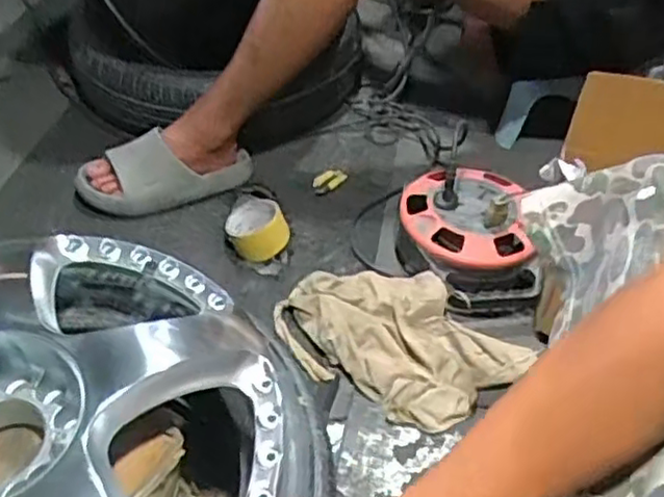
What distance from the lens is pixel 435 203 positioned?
0.99m

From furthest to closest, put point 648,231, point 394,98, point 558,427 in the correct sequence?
point 394,98 → point 648,231 → point 558,427

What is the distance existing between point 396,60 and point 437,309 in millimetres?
820

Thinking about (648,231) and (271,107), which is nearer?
(648,231)

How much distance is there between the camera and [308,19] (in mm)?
1066

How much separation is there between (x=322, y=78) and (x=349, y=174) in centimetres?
17.2

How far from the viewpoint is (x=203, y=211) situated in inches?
43.82

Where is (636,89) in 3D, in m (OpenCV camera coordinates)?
(0.404, -0.211, 0.942)

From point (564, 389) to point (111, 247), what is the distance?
1.541ft

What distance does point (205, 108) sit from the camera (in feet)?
3.52

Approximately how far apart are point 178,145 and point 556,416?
82.5cm

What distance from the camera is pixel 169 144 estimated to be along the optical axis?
1079 millimetres

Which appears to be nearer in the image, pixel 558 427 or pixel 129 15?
pixel 558 427

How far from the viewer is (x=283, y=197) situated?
1111 millimetres

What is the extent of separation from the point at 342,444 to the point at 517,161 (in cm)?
72.4

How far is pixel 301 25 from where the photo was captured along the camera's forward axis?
1059 millimetres

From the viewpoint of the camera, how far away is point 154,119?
1191 mm

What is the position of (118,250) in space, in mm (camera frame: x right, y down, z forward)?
(-210, 2, 695)

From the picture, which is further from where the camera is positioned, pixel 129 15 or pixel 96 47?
pixel 96 47

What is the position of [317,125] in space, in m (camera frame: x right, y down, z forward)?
(-0.025, -0.224, 1.287)

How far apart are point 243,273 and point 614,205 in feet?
1.99

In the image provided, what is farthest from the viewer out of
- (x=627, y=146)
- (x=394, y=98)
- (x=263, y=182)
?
(x=394, y=98)

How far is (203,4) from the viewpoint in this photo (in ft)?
3.50
